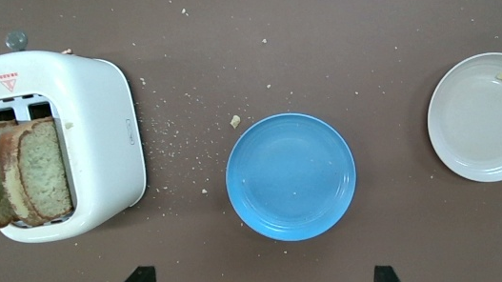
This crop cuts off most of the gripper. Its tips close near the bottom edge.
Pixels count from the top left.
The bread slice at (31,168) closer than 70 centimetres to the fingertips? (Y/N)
Y.
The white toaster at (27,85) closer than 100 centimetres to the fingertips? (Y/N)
Y.
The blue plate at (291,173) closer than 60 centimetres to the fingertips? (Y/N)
Y.
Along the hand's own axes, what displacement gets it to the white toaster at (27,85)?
28.5 centimetres left, 9.6 centimetres up and 25.4 centimetres forward.
